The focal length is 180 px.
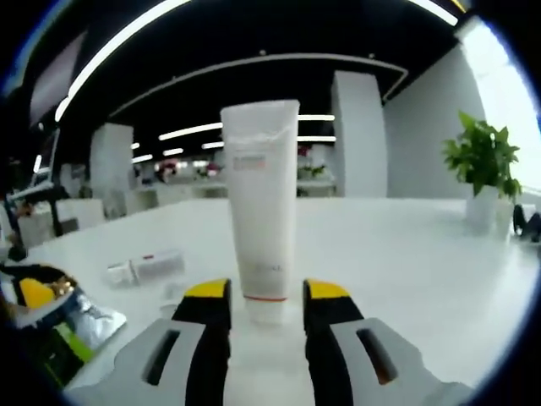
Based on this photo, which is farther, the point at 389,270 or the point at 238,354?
the point at 389,270

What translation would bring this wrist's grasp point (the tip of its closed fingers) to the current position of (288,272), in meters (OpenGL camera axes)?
(0.004, 0.000, -0.006)

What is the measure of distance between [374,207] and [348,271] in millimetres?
527

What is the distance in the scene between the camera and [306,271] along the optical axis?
233 mm

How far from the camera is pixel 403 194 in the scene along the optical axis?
2663 millimetres

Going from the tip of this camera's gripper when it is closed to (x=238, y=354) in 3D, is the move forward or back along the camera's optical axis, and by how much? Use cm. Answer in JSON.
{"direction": "back", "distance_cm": 2.6}

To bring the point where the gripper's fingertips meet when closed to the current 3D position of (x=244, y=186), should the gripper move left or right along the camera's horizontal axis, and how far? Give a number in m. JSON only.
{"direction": "left", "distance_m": 0.028}

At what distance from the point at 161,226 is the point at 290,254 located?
48.3 cm

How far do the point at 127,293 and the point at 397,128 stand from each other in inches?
156.90

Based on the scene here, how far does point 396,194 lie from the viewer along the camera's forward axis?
2.95 m

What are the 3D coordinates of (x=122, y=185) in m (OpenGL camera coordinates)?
(-3.460, 0.388, -3.228)

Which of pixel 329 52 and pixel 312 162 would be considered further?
pixel 312 162

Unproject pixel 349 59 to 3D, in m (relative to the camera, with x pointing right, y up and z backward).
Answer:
(1.165, 2.054, -1.786)

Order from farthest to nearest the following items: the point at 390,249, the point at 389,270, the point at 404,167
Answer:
the point at 404,167
the point at 390,249
the point at 389,270

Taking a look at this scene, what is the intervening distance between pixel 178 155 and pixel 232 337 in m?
5.30

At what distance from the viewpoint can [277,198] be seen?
122mm

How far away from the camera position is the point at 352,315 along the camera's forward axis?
0.06 metres

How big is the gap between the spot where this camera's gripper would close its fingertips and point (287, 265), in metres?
0.009

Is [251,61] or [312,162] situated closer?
[251,61]

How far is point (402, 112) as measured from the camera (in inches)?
92.13

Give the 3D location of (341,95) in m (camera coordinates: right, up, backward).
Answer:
(1.097, 1.603, -2.193)

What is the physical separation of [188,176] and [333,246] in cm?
500.9

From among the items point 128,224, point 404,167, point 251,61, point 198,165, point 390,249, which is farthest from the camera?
point 198,165

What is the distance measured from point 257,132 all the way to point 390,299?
21.3cm

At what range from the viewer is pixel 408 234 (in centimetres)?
31.9

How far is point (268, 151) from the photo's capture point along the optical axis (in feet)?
0.39

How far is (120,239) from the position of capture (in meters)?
0.34
